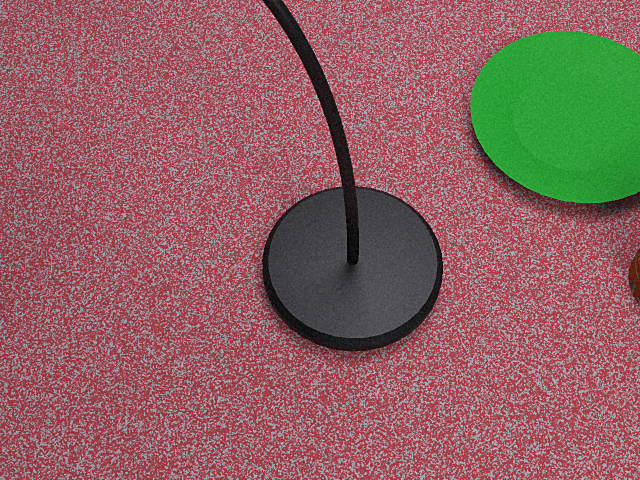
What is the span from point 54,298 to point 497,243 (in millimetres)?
346

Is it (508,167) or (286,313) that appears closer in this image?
(286,313)

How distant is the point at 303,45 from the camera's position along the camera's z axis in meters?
0.587

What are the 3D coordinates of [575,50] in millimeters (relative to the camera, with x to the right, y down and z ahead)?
(220, -163, 882)

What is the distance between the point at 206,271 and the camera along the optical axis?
2.601ft

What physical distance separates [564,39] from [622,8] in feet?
0.260

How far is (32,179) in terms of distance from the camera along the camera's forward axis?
83.2 cm

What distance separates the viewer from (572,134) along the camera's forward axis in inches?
33.47

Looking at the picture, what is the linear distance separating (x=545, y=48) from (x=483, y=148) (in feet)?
0.402

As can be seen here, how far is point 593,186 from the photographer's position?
0.817 meters

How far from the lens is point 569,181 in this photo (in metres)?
0.821

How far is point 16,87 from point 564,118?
0.466 metres

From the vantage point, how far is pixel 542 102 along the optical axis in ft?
2.840

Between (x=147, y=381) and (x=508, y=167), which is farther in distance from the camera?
(x=508, y=167)

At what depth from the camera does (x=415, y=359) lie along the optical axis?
75.8 cm

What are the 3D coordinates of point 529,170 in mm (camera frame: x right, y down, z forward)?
(169, -56, 824)

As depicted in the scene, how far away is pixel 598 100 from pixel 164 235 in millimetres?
381

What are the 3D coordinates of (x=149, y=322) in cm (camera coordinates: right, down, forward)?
(-12.9, 6.2, 77.2)

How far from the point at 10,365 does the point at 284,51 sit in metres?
0.354

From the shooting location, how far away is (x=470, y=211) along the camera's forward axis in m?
0.819
